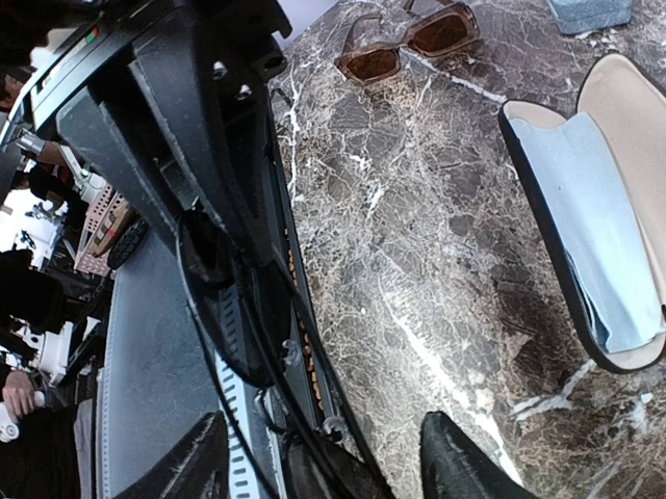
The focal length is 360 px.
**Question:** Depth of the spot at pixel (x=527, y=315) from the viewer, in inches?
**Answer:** 6.7 in

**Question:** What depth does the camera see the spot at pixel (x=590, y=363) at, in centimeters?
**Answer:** 13.7 cm

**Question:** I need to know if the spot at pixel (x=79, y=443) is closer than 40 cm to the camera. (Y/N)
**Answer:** N

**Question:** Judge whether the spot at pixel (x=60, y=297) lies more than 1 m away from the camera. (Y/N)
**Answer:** Y

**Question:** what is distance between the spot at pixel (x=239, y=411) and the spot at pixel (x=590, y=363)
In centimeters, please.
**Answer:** 26.3 cm

